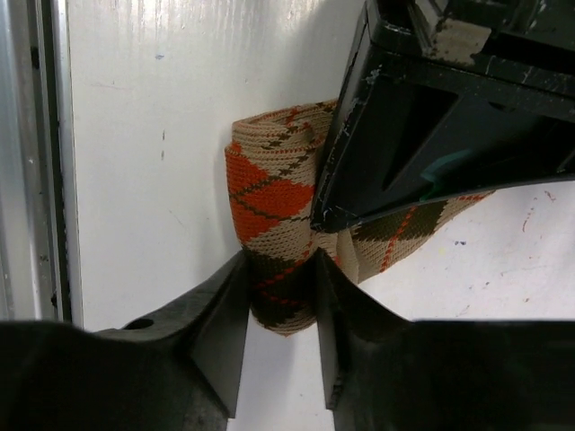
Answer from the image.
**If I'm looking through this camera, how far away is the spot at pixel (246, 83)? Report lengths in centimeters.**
14.0

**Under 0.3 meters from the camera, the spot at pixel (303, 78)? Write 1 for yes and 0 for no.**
1

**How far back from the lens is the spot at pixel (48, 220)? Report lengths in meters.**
0.146

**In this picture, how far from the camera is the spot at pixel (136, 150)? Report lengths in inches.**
5.6

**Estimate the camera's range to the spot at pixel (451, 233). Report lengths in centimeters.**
17.9

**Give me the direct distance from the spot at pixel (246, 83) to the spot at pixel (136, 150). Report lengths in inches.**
2.0

